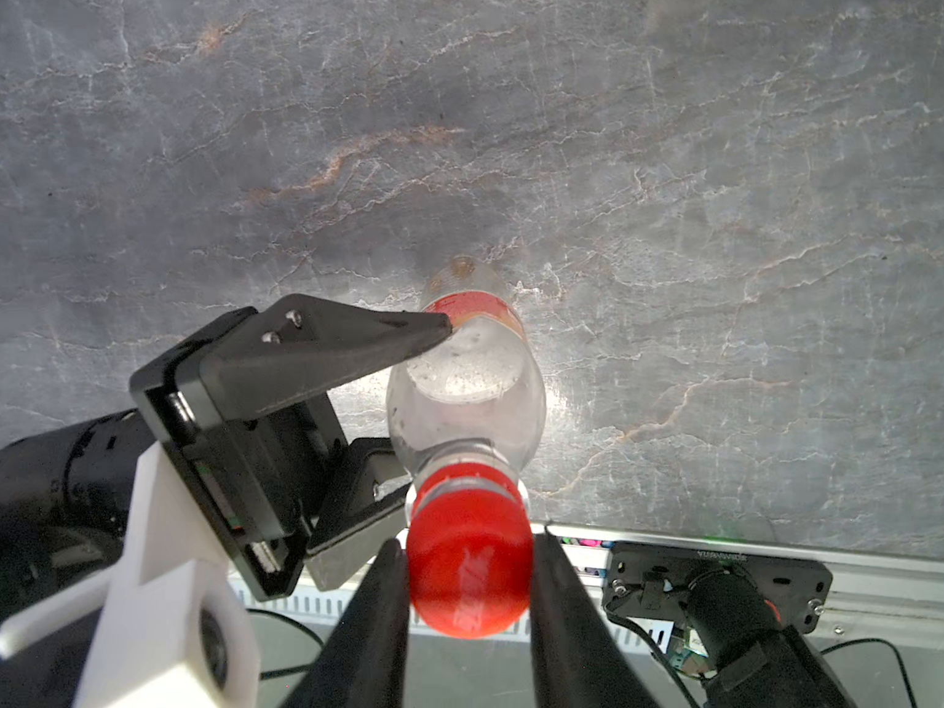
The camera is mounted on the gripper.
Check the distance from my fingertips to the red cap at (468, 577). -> roughly 1.1 centimetres
